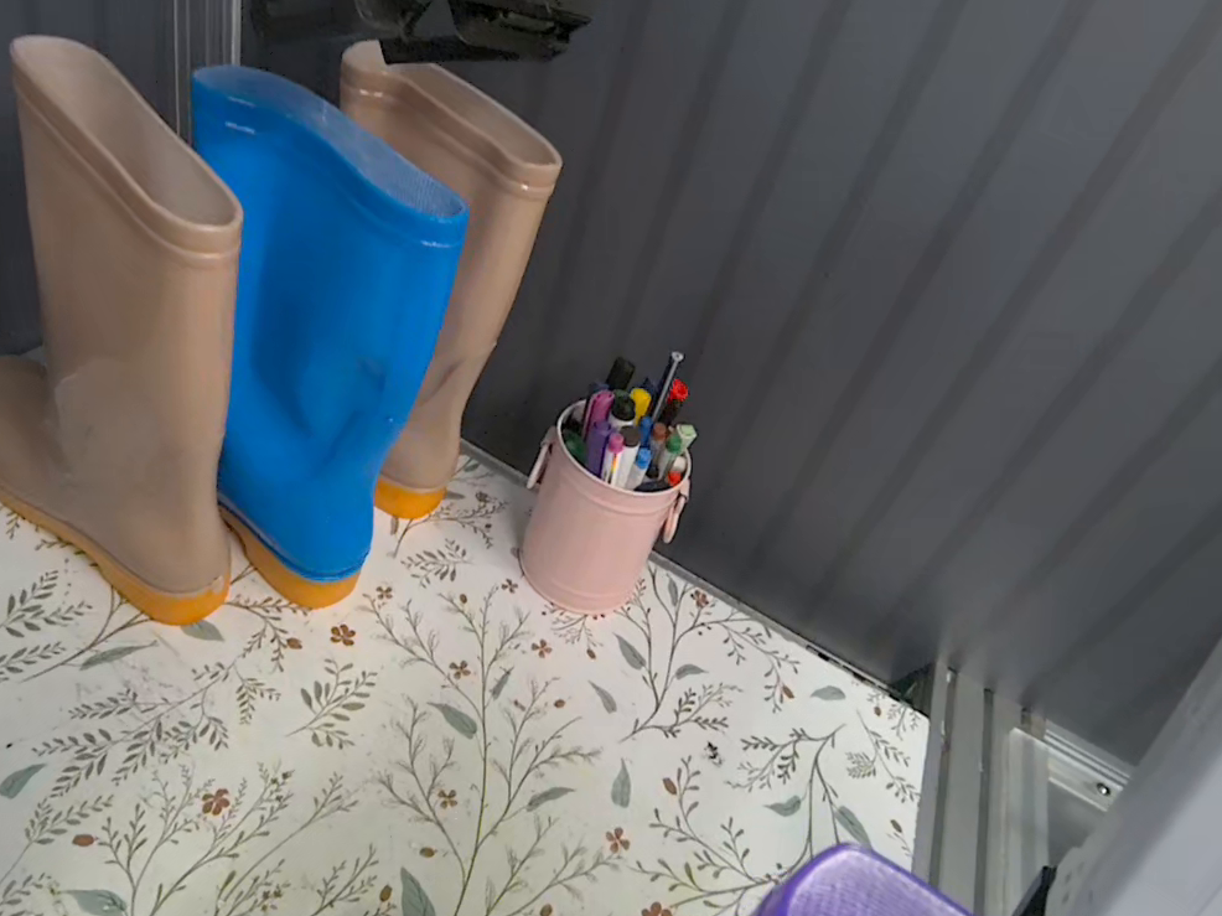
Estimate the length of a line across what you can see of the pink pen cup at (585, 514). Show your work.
True span: about 9.7 cm
Endpoints: (530, 477), (649, 556)
Span in pixels = sqrt((649 - 530)^2 + (556 - 477)^2) = 143 px
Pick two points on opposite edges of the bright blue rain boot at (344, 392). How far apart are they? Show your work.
True span: about 26.2 cm
Endpoints: (324, 102), (357, 575)
Span in pixels = sqrt((357 - 324)^2 + (575 - 102)^2) = 474 px
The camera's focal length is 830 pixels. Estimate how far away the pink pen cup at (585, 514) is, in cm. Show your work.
Distance = focal length * true span / span in pixels = 830 * 9.7 / 143 = 56.3 cm
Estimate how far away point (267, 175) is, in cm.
42.4
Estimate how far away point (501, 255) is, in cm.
48.2
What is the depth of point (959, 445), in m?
0.57
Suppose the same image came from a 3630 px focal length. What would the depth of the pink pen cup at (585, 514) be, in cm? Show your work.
Distance = focal length * true span / span in pixels = 3630 * 9.7 / 143 = 246.2 cm
